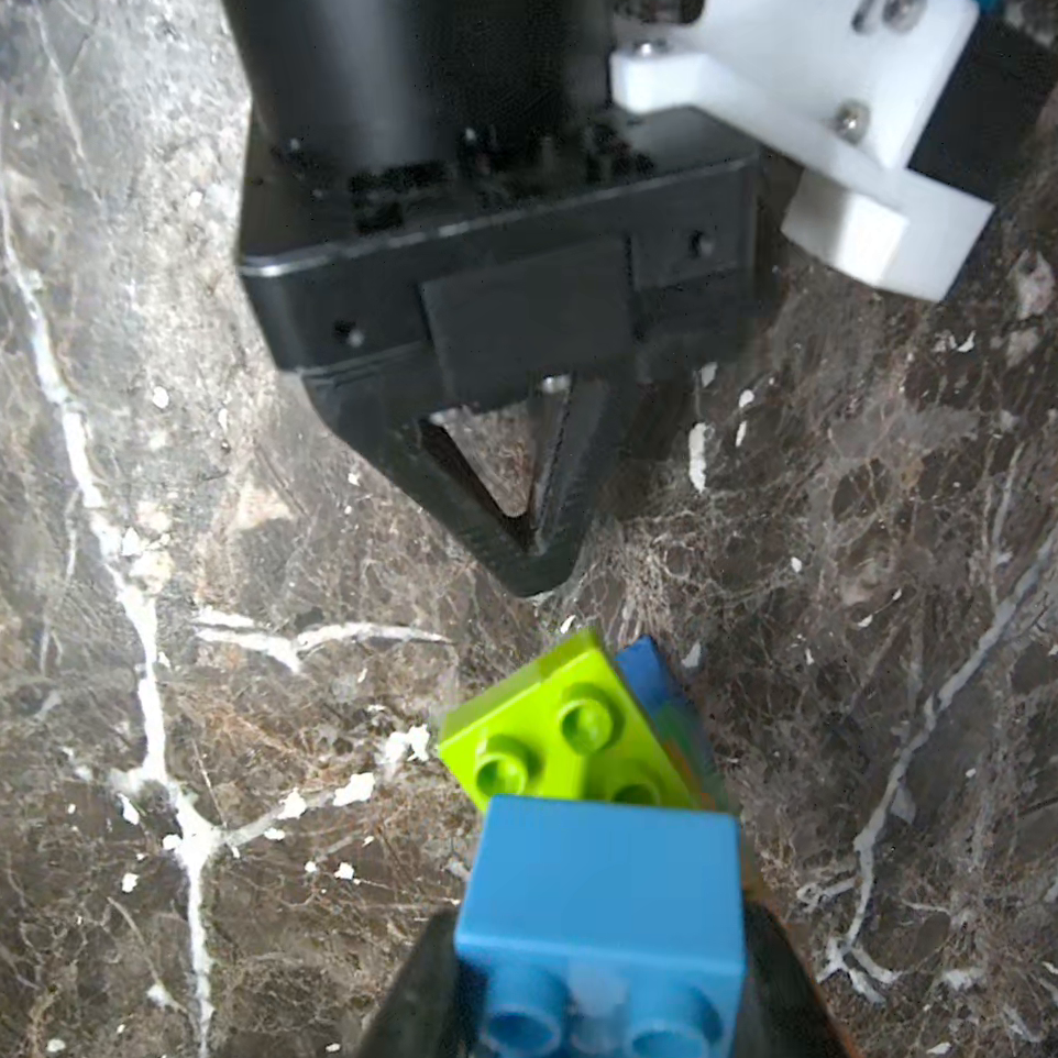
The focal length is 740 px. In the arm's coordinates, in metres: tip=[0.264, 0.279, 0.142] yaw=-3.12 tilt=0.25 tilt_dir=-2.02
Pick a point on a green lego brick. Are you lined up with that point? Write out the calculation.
Green lego brick: pixel (574, 744)
Going straight down, the gripper lands at: (590, 943)
Offset right in the picture ≈ 0.000 m
Offset up in the picture ≈ 0.013 m
Picture right, in the arm's axes = (cos(yaw), sin(yaw)) = (cos(-3.12), sin(-3.12)) = (-1.000, -0.022)
Picture up, in the arm's axes = (-sin(yaw), cos(yaw)) = (0.022, -1.000)
Move = offset right × picture right + offset up × picture up = 0.000 × (-1.000, -0.022) + 0.013 × (0.022, -1.000) = (0.000, -0.013) m
Target = tip + move = (0.264, 0.279) + (0.000, -0.013) = (0.264, 0.266) m
Length of the move = √(0.000² + (-0.013)²) = 0.013 m
Lined up (within 0.02 m)? 0.013 < 0.02, so yes
